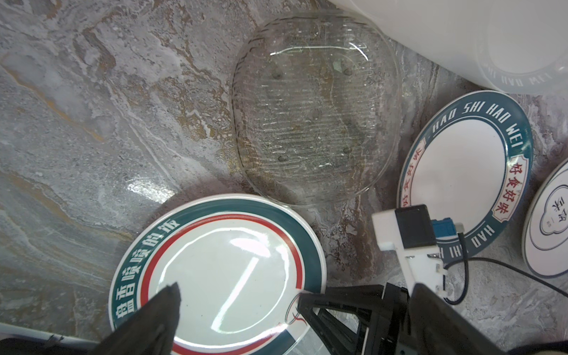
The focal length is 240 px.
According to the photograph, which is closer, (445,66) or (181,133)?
(181,133)

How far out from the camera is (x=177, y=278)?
21.8cm

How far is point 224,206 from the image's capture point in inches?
7.88

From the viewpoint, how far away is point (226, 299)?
238 mm

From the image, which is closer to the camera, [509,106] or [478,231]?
[509,106]

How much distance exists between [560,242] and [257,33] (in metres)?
0.50

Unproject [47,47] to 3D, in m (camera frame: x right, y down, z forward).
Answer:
(-0.153, -0.079, 0.156)

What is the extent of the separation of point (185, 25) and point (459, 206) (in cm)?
32.4

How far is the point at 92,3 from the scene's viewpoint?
0.15m

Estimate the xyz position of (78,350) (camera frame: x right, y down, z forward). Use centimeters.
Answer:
(-17.5, 13.7, 22.1)

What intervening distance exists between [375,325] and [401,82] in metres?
0.20

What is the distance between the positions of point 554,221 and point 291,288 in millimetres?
386

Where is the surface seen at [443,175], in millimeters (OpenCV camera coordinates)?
(176, -2, 253)

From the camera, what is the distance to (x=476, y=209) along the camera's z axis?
0.915 ft

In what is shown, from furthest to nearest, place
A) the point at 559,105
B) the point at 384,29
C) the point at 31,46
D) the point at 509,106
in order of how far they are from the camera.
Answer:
the point at 559,105, the point at 509,106, the point at 384,29, the point at 31,46

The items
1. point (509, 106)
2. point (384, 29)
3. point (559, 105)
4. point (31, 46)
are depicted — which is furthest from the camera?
point (559, 105)

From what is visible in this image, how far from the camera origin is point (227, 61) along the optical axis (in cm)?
17.9

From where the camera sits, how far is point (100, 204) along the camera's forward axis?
19.1cm

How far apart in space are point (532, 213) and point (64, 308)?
51.9cm

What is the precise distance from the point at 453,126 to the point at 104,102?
0.31 m

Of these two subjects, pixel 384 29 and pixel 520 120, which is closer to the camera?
pixel 384 29

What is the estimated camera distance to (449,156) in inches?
9.75

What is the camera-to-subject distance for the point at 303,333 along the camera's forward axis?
0.25 m
